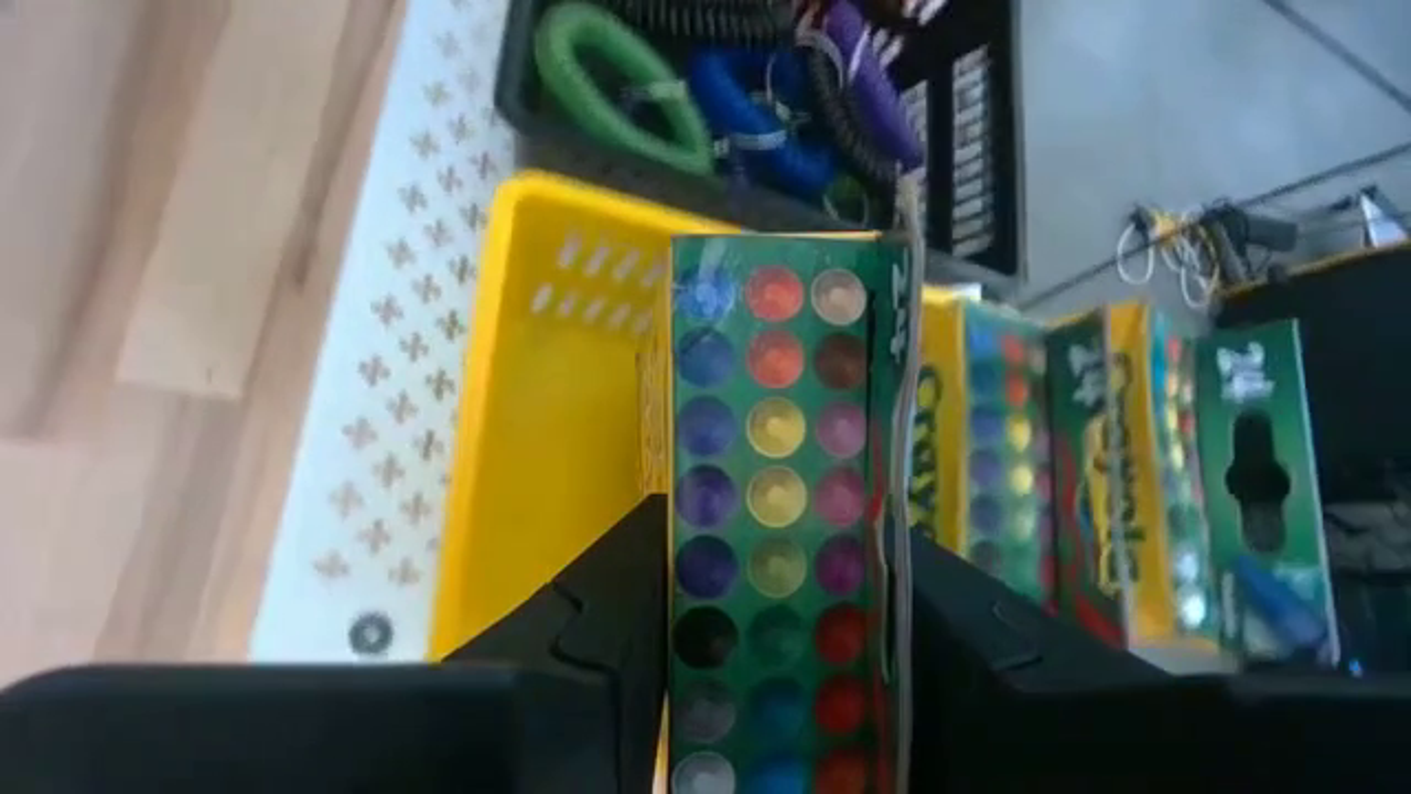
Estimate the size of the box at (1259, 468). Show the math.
Physical size ≈ 6.8 cm
Edge pixels: (1243, 329), (1281, 655)
Size in pixels = √((1281 − 1243)² + (655 − 329)²) = 328 px
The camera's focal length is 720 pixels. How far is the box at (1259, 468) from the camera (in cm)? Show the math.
Distance = focal length × physical size ÷ size in pixels = 720 × 6.8 ÷ 328 = 14.9 cm
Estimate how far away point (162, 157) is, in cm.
28.5
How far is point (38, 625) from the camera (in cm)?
24.3
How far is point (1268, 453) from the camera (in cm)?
14.7
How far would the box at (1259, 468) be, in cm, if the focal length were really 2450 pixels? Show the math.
Distance = focal length × physical size ÷ size in pixels = 2450 × 6.8 ÷ 328 = 50.8 cm
